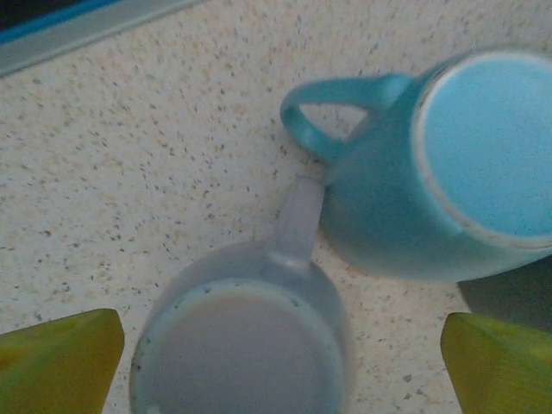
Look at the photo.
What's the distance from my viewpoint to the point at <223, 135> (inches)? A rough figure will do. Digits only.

8

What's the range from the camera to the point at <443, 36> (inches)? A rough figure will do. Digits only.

8

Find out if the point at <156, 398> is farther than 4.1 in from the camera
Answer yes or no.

No

